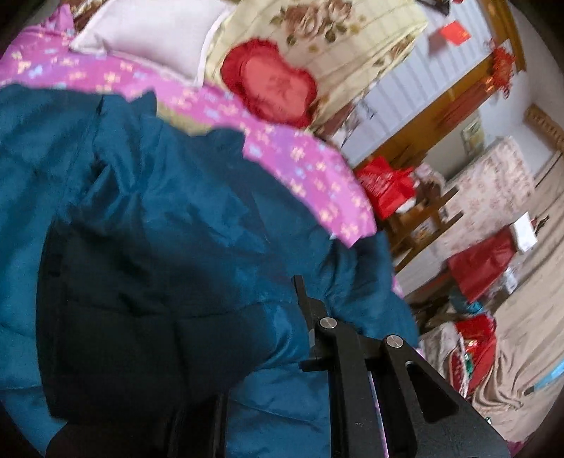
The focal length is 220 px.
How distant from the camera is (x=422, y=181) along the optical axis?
3.460 ft

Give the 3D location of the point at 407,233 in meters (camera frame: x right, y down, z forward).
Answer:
(0.714, 0.012, 1.067)

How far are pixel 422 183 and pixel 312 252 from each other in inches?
44.26

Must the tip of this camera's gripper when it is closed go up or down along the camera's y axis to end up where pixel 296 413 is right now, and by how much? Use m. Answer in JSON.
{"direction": "down", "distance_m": 0.135}

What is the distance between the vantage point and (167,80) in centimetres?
38.7

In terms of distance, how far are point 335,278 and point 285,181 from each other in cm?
26.2

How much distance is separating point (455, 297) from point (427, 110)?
4.623 ft

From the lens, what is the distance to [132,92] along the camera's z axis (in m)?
0.275

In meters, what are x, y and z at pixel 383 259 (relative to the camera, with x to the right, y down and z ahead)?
(0.165, 0.044, 0.315)

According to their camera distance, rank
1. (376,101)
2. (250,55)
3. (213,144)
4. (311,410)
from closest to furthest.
(311,410)
(213,144)
(250,55)
(376,101)

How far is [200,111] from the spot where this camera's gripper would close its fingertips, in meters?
0.435

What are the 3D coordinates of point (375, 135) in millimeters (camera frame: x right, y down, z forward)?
(568, -567, 1113)

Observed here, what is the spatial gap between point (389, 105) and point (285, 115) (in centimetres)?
66.5

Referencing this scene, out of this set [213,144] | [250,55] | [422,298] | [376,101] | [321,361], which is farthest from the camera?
[422,298]

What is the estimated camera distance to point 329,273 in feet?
0.982

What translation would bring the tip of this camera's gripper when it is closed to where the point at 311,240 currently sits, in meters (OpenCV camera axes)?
(0.051, -0.020, 0.207)

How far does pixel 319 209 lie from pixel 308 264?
24.5 centimetres

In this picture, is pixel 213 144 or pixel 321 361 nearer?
pixel 321 361

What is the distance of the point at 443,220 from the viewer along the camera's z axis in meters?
1.172

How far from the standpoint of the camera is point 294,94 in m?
0.754

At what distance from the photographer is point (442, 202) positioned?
0.955 meters

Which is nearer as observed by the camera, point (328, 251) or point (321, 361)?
point (321, 361)

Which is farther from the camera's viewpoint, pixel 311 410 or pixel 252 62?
pixel 252 62

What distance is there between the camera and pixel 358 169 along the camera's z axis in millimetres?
1289

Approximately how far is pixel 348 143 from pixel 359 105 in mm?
249

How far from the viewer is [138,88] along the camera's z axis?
291 mm

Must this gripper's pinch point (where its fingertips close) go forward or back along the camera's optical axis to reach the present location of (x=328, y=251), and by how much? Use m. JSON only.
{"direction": "forward", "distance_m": 0.212}
